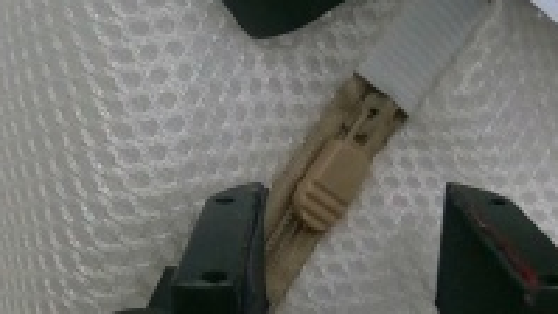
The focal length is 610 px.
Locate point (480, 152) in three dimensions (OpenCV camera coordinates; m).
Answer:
(0.043, -0.001, 0.127)

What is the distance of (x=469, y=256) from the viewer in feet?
0.286

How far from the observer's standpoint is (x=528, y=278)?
7.2 centimetres

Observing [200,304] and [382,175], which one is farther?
[382,175]

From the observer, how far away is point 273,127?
126mm

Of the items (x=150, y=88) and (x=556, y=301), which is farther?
(x=150, y=88)

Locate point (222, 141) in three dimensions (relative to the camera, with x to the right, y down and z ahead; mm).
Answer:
(-11, -3, 126)

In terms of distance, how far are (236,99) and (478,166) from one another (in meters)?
0.052

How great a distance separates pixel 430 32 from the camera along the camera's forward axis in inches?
4.95

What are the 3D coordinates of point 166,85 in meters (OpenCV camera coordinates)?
(-0.023, -0.014, 0.125)

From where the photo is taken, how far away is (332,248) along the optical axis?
129 mm

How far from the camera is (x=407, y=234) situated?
0.420 feet

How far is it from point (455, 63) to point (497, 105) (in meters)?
0.013

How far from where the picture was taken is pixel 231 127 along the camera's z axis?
4.94 inches

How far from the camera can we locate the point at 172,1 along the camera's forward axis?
12.2 centimetres

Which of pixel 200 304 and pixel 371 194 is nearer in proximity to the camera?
pixel 200 304

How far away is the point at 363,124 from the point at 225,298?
0.063 metres

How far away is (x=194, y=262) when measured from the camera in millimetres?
76

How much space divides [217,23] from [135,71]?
1.9 cm

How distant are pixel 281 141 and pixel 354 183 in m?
0.017

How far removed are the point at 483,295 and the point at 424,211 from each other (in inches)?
1.82
